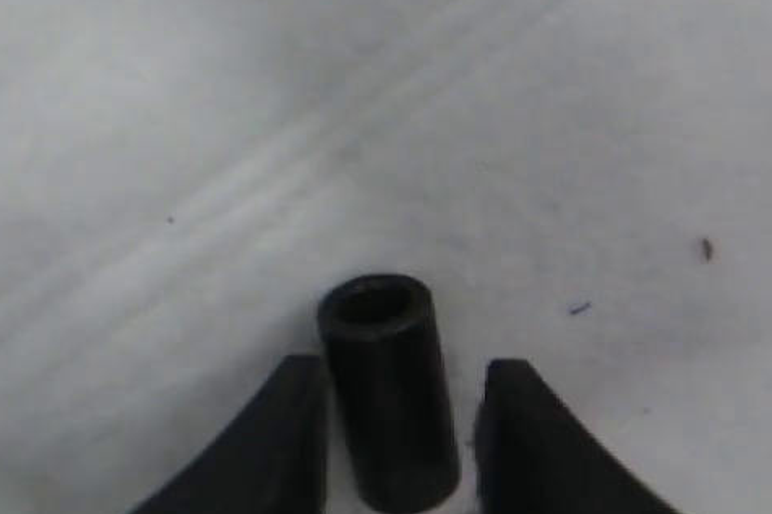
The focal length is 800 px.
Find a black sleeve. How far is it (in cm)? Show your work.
Pixel: (391, 389)
Endpoints: (365, 276), (423, 511)
Size in the image = sqrt((423 - 365)^2 + (511 - 276)^2) = 242 px
True size: about 3.8 cm
Depth = focal length * true size / size in the image = 800 * 3.8 / 242 = 12.6 cm
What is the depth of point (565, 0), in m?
0.121
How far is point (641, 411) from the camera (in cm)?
15.1
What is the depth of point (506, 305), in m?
0.137
